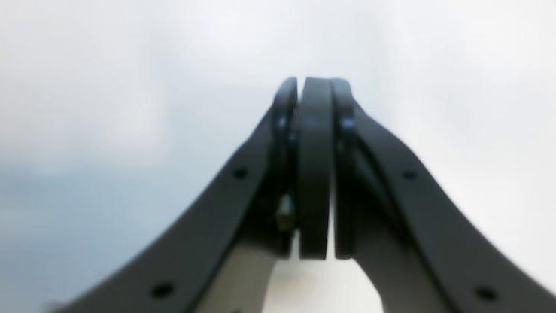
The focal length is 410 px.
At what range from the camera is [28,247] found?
0.508 feet

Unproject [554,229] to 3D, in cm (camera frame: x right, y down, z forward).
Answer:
(11.5, 3.1, 16.1)

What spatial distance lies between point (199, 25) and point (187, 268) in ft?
0.331

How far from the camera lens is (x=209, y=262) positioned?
6.4 centimetres

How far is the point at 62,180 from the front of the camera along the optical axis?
152 millimetres

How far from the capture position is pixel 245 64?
5.72 inches

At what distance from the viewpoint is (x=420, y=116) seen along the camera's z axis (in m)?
0.150

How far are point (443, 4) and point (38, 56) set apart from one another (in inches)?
5.48

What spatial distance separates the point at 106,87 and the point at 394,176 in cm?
10.8

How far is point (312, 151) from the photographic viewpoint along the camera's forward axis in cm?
8.7

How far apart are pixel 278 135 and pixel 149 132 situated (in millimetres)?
72

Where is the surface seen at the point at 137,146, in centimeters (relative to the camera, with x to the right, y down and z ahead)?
(-4.9, -0.4, 15.1)

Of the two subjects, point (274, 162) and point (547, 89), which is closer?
point (274, 162)

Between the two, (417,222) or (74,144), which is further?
(74,144)

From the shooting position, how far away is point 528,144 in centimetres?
15.3

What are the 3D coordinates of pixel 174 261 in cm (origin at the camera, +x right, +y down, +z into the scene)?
(-1.5, 1.6, 6.4)

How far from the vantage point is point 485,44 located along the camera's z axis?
0.473ft

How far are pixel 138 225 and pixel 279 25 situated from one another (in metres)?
0.087

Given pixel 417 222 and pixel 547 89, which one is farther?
pixel 547 89

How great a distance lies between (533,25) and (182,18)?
0.416 feet

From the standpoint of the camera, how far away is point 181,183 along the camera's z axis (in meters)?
0.154
